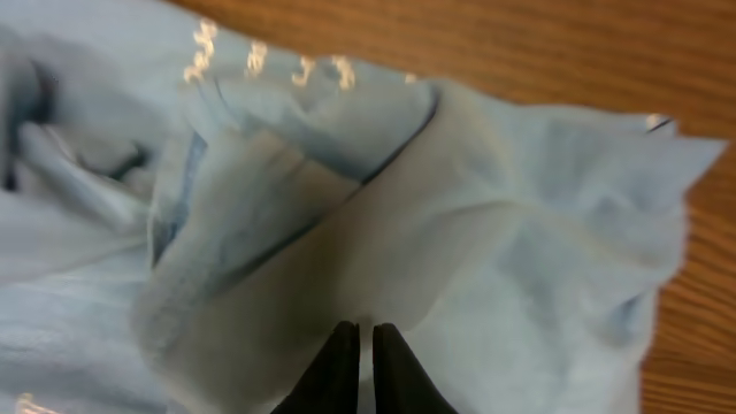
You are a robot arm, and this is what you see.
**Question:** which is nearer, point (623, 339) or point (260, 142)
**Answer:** Point (260, 142)

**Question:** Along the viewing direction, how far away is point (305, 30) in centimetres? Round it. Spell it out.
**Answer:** Sixteen centimetres

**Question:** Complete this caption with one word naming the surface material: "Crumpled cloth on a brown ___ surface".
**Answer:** Wood

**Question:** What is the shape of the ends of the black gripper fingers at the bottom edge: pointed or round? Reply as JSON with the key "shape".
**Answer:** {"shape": "pointed"}

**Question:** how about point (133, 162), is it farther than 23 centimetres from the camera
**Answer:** No

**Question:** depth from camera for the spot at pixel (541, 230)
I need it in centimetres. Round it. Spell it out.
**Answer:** Seventeen centimetres

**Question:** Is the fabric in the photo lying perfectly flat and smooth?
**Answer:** No, the fabric is crumpled and folded.

